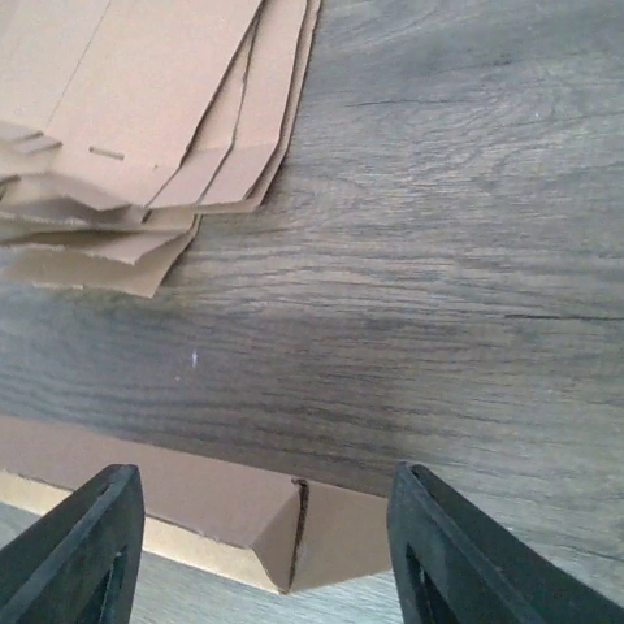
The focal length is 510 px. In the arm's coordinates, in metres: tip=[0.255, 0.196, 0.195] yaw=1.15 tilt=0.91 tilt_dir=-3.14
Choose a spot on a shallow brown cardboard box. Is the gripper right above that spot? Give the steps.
Shallow brown cardboard box: at (273, 532)
Where the gripper would land: (441, 503)
Gap right in the image ~ -0.019 m
Gap up in the image ~ -0.009 m
Image right, in the arm's axes = (cos(yaw), sin(yaw)) = (cos(1.15), sin(1.15)) = (0.408, 0.913)
Image up, in the arm's axes = (-sin(yaw), cos(yaw)) = (-0.913, 0.408)
Move = gap right * image right + gap up * image up = -0.019 * (0.408, 0.913) + (-0.009) * (-0.913, 0.408) = (0.000, -0.021) m
Goal = tip + move = (0.255, 0.196) + (0.000, -0.021) = (0.255, 0.175) m
Length of the move = sqrt(0.000**2 + (-0.021)**2) = 0.021 m
Lined up (within 0.02 m)? 0.021 >= 0.02, so no
